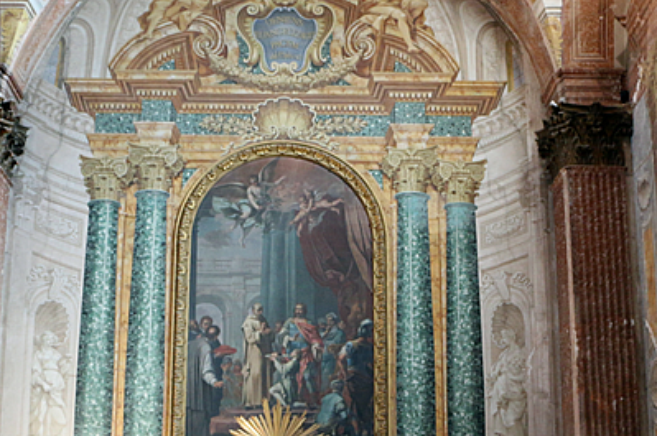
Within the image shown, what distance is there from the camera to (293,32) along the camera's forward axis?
19133 mm

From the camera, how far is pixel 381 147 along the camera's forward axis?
60.7ft

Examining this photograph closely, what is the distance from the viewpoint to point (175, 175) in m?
18.2

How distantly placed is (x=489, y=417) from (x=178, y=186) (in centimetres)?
576

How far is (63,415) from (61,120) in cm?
450

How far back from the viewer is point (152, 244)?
58.3 feet

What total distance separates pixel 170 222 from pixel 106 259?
1093 millimetres

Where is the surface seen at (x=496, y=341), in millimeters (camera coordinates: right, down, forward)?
(2449, 1802, 17417)

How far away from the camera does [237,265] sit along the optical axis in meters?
17.8

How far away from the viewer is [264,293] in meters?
17.7

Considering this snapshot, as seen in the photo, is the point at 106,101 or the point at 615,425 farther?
the point at 106,101

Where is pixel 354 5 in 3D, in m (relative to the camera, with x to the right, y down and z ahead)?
(0.42, -3.35, 19.18)

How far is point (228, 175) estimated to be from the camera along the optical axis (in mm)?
18305

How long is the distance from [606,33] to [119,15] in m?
7.46

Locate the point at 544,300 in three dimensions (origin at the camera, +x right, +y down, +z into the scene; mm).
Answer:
(3115, 1190, 17276)

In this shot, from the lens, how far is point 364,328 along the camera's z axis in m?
17.6

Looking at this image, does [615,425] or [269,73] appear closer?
[615,425]

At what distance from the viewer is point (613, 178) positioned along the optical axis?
16.4m

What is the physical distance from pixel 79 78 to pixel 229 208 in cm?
307

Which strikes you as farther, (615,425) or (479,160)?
(479,160)

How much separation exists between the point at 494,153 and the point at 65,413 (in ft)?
24.5
